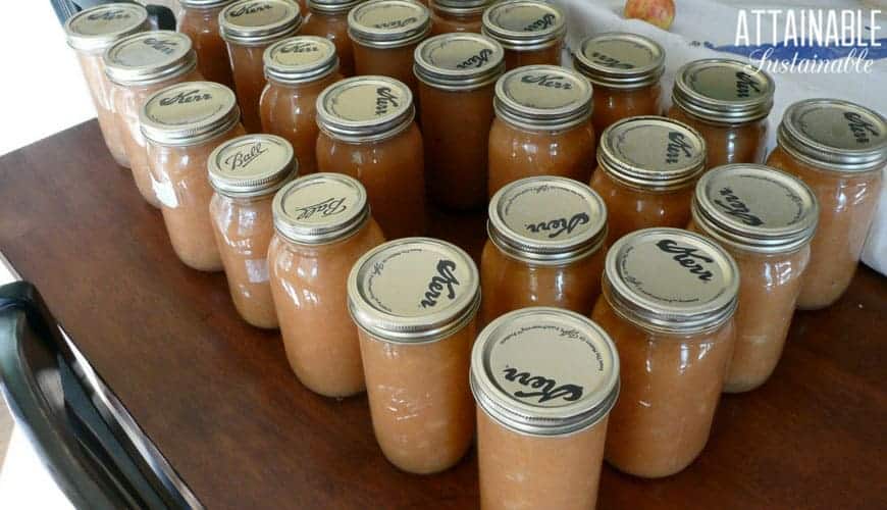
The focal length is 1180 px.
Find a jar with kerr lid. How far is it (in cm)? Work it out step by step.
Position in the image: (667, 345)
Endpoints: (657, 475), (675, 228)
Span in pixels = √((675 − 657)² + (475 − 228)²) = 248 px
Actual span ≈ 16.7 cm
Distance from the camera = focal length × actual span / span in pixels = 1180 × 16.7 / 248 = 79.5 cm
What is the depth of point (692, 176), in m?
0.88
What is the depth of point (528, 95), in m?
0.95
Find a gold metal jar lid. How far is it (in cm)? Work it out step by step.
Position in the image: (544, 371)
Endpoints: (471, 363), (618, 379)
Span in pixels = √((618 − 471)² + (379 − 363)²) = 148 px
Actual span ≈ 9.2 cm
Distance from the camera = focal length × actual span / span in pixels = 1180 × 9.2 / 148 = 73.4 cm
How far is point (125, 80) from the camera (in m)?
1.05
